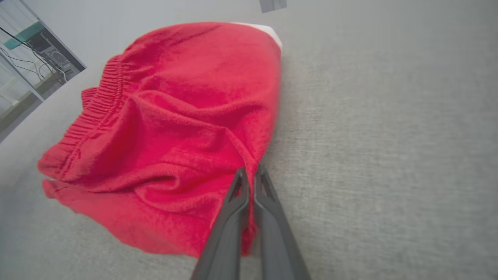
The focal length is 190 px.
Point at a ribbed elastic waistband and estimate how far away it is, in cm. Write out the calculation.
Location: (93, 110)
Opposite edges: (51, 176), (122, 72)
Size in the image = sqrt((122 - 51)^2 + (176 - 72)^2) = 126 px
True size: about 10.1 cm
Depth = focal length * true size / size in the image = 190 * 10.1 / 126 = 15.2 cm
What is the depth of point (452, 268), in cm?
6.5
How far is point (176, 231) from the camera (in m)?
0.102
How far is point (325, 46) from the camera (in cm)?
18.0
